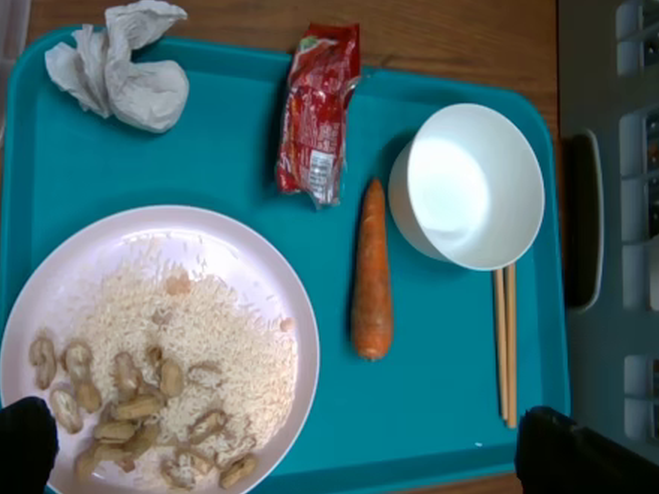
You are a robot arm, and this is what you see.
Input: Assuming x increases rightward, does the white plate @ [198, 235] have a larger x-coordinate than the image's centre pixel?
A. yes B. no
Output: B.
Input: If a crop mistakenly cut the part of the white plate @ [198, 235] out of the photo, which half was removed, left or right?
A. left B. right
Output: A.
